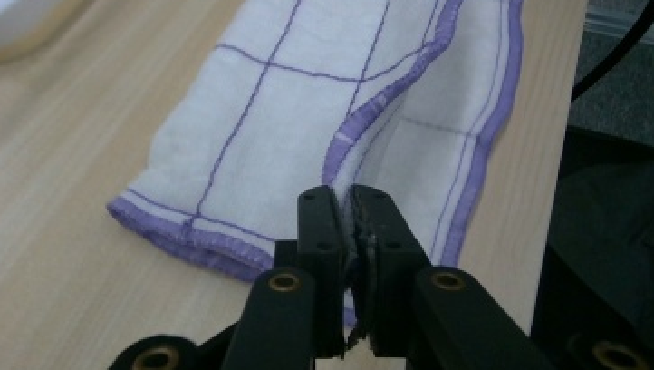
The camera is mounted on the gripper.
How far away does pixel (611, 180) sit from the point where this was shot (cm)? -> Approx. 28 centimeters
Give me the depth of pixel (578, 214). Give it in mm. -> Approx. 263 millimeters
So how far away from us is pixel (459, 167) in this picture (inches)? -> Approx. 7 inches
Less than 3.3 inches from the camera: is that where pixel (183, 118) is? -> No
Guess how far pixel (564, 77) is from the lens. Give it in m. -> Approx. 0.19 meters
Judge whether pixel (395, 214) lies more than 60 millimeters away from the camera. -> Yes
